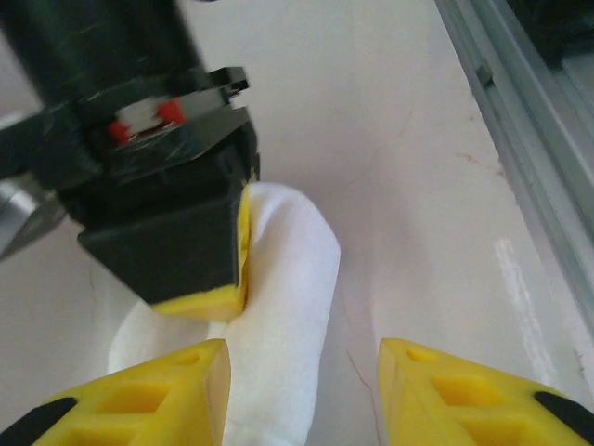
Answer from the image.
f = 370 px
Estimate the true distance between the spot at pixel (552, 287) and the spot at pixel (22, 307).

0.266 m

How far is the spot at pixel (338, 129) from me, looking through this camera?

0.221 m

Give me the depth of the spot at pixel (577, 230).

0.159 m

